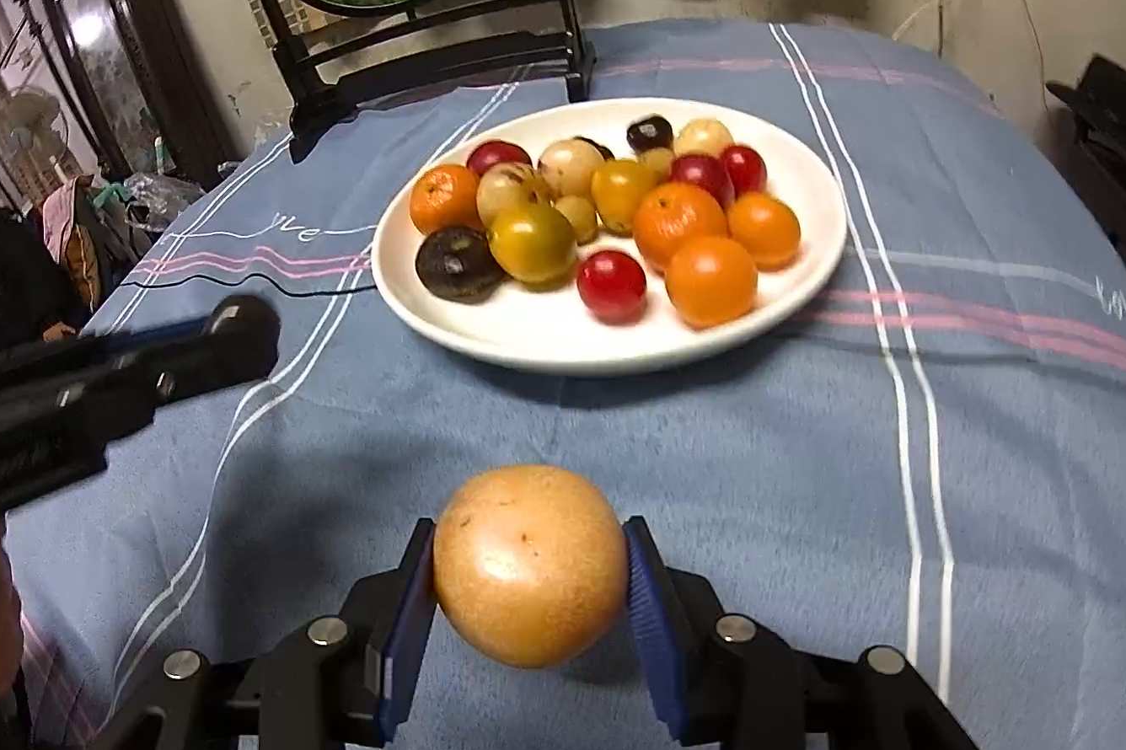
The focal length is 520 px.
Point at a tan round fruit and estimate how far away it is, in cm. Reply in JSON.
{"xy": [529, 543], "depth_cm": 9.8}
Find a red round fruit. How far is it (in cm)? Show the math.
Location: (613, 281)
Opposite edges: (611, 250), (611, 324)
Apparent span = 324 - 250 = 74 px
True span ≈ 3.2 cm
Distance from the camera = focal length × true span / apparent span = 520 × 3.2 / 74 = 22.5 cm
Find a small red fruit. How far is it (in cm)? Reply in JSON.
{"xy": [744, 167], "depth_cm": 25.0}
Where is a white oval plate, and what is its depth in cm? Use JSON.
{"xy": [533, 331], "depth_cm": 24.2}
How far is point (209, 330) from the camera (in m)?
0.140
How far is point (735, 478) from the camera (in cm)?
17.6
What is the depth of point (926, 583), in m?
0.131
